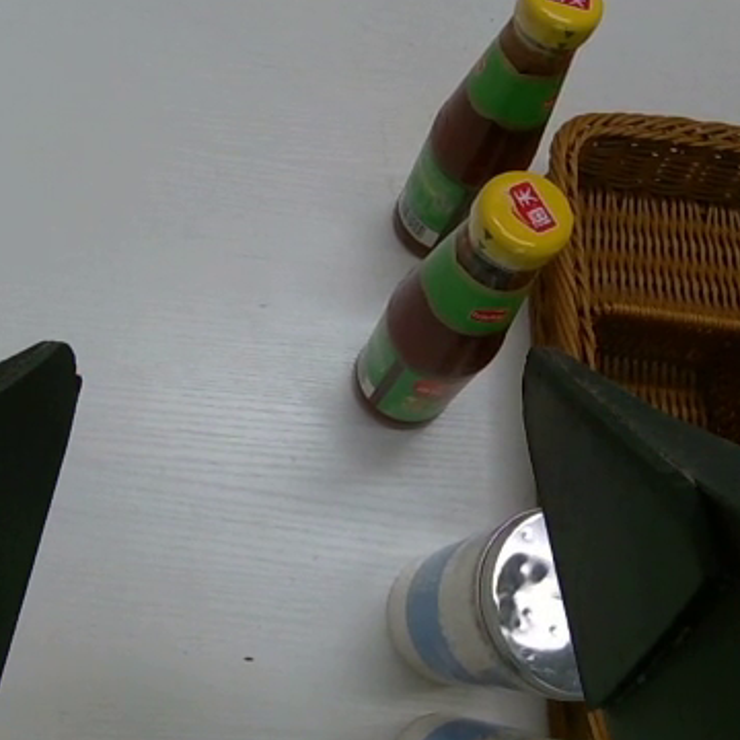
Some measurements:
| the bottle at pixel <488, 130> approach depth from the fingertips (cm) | 20.3 |
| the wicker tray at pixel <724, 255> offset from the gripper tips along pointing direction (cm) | 24.1 |
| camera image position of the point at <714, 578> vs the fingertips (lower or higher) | lower |
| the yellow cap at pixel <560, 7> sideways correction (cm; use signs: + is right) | 9.6 |
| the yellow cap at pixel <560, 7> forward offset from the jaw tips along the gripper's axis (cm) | 19.6 |
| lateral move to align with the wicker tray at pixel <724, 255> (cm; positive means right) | 25.0 |
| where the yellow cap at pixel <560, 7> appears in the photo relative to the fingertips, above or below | above |
